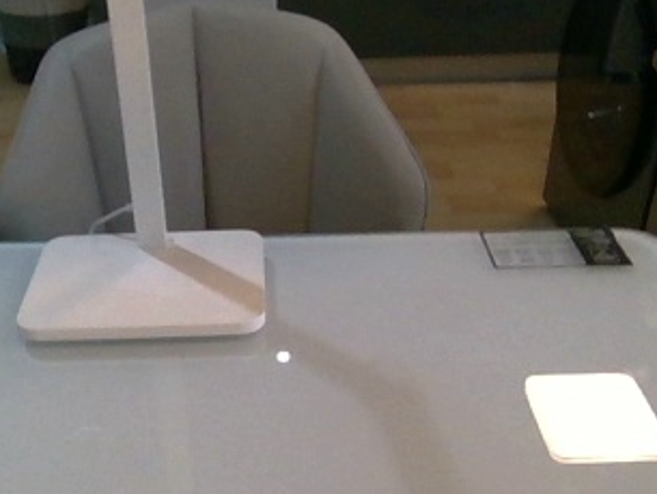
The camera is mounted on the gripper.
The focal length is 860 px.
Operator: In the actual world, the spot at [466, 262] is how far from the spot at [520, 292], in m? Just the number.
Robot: 0.069
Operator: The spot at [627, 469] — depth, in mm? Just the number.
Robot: 625
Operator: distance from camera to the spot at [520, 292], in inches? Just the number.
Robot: 32.6
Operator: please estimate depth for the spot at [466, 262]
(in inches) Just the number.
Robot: 34.4
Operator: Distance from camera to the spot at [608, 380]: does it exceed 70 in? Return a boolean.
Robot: False
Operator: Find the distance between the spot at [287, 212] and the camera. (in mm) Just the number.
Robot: 1104
